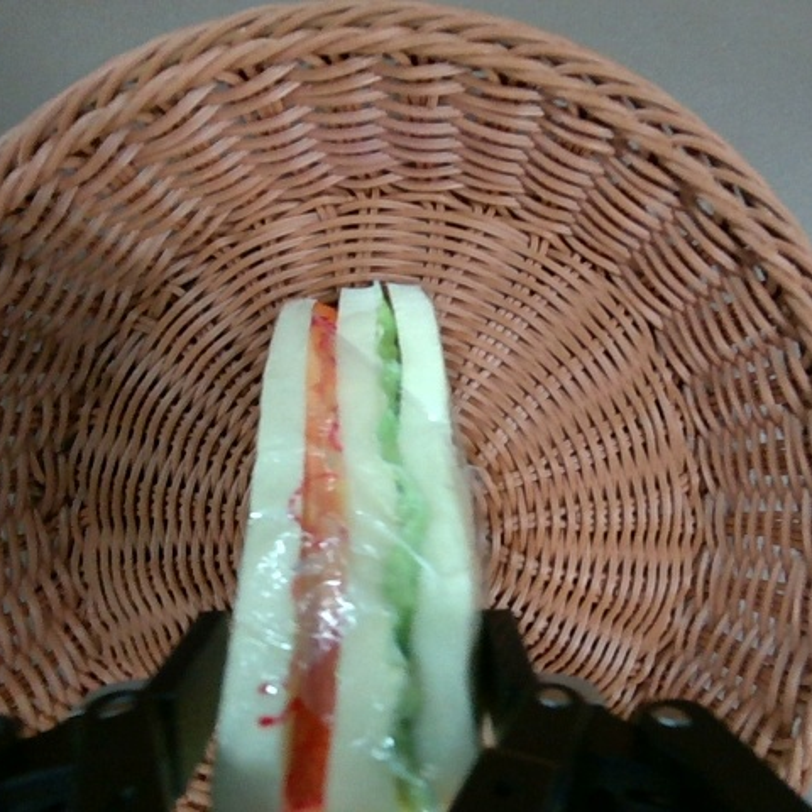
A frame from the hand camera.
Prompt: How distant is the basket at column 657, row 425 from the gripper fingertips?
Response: about 112 millimetres

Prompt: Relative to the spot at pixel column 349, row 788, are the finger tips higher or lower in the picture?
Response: higher

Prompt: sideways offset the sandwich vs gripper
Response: 9 millimetres to the left

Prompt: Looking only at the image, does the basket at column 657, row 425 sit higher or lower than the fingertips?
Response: higher

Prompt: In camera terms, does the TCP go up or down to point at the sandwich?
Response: up

